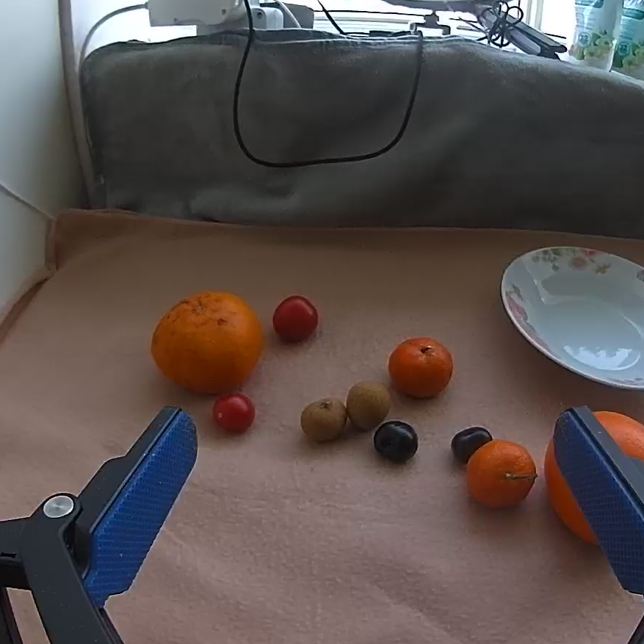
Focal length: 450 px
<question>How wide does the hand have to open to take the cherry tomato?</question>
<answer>Around 1.4 in, I'd say.</answer>
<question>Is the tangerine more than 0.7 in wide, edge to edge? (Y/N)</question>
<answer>Y</answer>
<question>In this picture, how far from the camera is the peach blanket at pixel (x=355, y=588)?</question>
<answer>7.0 in from the camera.</answer>
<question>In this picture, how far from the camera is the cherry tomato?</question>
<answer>Estimated at 12.5 in.</answer>
